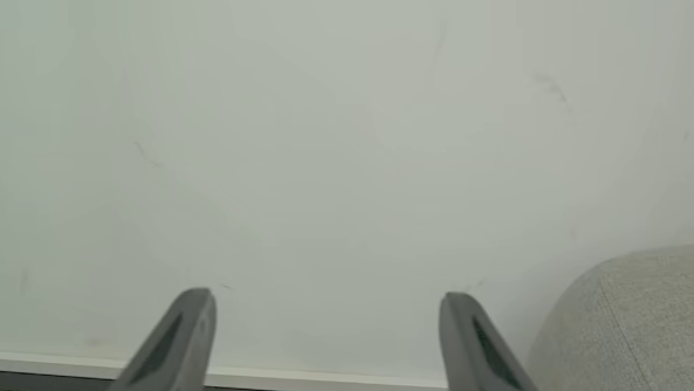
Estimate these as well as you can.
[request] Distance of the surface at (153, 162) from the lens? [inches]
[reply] 24.9 in
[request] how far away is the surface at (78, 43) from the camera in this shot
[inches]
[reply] 23.4 in
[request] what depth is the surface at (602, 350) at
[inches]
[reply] 14.8 in
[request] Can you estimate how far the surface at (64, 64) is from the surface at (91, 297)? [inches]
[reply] 11.5 in
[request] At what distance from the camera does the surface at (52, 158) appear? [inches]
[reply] 25.5 in
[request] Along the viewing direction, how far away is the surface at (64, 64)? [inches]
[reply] 23.8 in
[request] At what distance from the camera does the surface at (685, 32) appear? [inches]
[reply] 20.3 in
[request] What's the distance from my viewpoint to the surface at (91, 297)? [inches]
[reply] 28.3 in
